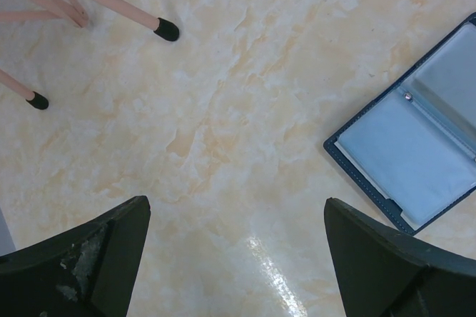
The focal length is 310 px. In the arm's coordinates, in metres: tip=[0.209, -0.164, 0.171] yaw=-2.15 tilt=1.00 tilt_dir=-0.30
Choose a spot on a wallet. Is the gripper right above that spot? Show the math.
Wallet: at (437, 134)
Going straight down, the gripper lands at: (300, 197)
Gap right in the picture ≈ 0.112 m
Gap up in the picture ≈ 0.050 m
Picture right, in the arm's axes = (cos(yaw), sin(yaw)) = (cos(-2.15), sin(-2.15)) = (-0.547, -0.837)
Picture up, in the arm's axes = (-sin(yaw), cos(yaw)) = (0.837, -0.547)
Move = gap right × picture right + gap up × picture up = 0.112 × (-0.547, -0.837) + 0.050 × (0.837, -0.547) = (-0.019, -0.121) m
Target = tip + move = (0.209, -0.164) + (-0.019, -0.121) = (0.190, -0.285) m
Distance to move = √((-0.019)² + (-0.121)²) = 0.122 m
Lined up (within 0.02 m)? 0.122 ≥ 0.02, so no
